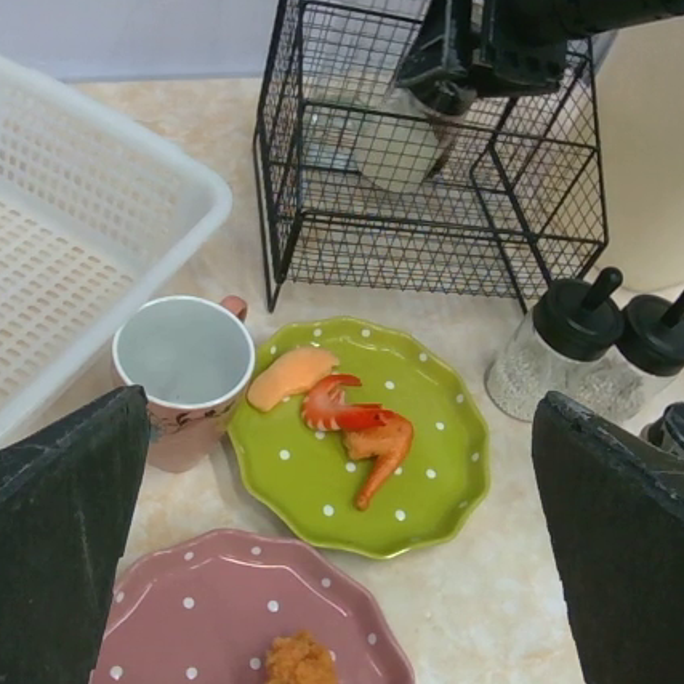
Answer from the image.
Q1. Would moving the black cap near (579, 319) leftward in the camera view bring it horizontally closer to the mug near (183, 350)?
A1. Yes.

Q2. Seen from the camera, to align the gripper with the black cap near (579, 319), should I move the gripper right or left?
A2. Right.

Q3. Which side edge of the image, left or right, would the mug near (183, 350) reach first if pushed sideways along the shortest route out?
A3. Left.

